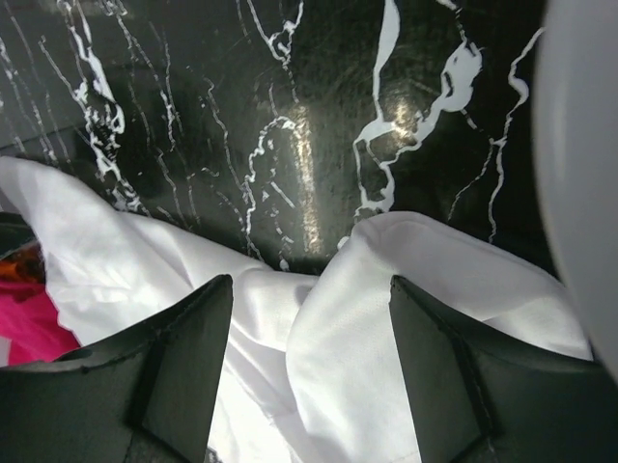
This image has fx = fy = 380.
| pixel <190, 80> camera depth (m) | 0.190 |
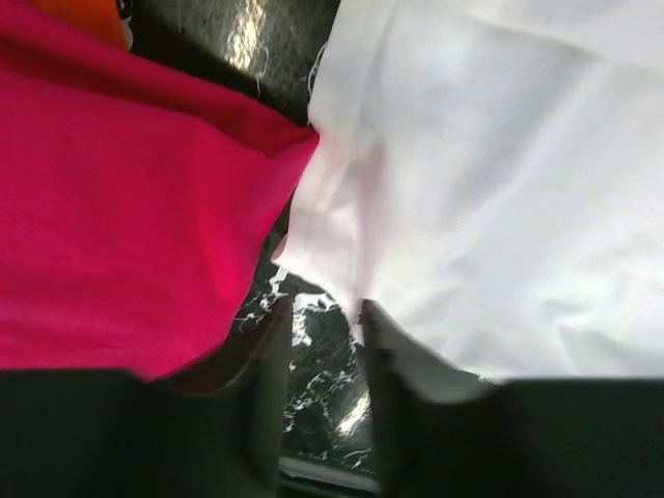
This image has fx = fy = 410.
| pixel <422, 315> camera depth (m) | 0.241 |
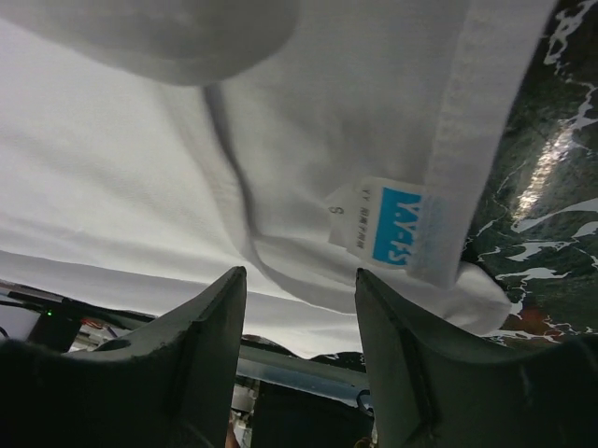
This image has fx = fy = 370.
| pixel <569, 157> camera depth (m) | 0.082 |
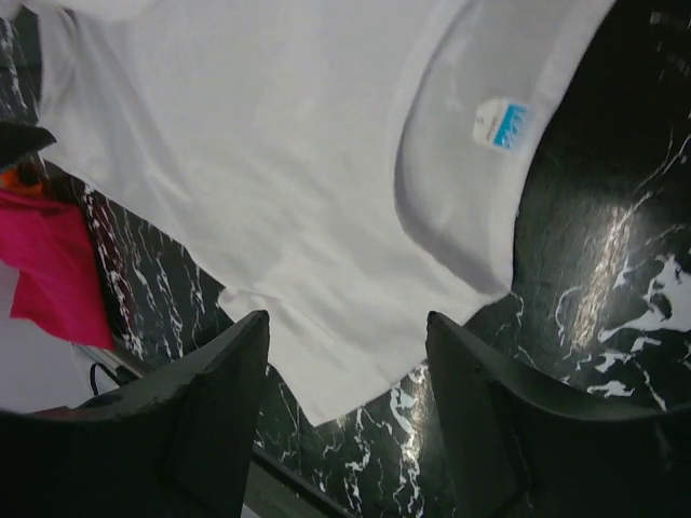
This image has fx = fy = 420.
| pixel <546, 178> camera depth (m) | 0.217 |
